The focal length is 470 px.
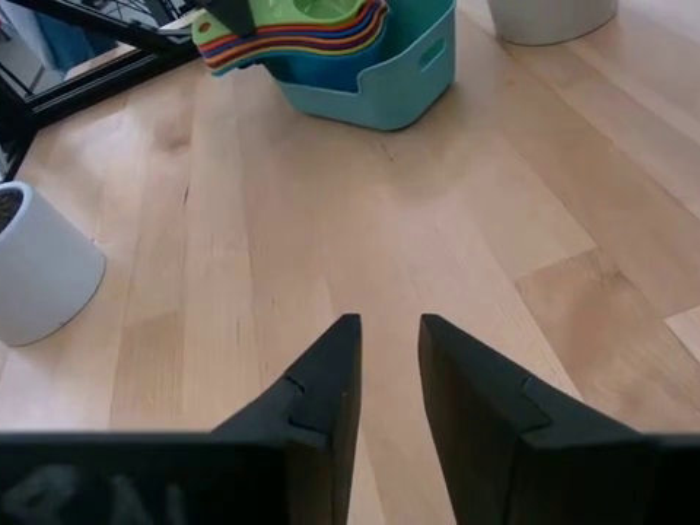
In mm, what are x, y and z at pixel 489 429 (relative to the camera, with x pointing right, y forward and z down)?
(20, 69, 24)

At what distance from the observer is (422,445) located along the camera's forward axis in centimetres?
20.1

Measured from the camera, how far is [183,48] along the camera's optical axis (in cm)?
59.4

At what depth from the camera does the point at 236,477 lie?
3.4cm

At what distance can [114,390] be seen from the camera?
27.8cm

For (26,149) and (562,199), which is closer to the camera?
(562,199)

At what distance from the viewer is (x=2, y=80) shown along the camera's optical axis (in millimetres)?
593

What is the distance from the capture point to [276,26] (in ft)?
1.085

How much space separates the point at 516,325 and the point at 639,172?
0.118 meters

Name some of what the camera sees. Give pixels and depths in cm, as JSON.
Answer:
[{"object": "basket", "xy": [388, 73], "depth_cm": 31.8}, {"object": "white pot", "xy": [9, 270], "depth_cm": 29.7}]

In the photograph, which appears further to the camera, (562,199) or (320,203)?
(320,203)

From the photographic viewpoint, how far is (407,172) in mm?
322

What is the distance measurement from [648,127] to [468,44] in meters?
0.184

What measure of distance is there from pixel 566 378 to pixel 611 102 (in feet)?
0.649

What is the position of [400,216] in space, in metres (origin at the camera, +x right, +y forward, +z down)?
(0.031, 0.296, -0.029)

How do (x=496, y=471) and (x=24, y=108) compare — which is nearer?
(x=496, y=471)

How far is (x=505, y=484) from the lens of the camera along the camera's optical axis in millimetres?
64

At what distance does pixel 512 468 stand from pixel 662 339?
174 mm
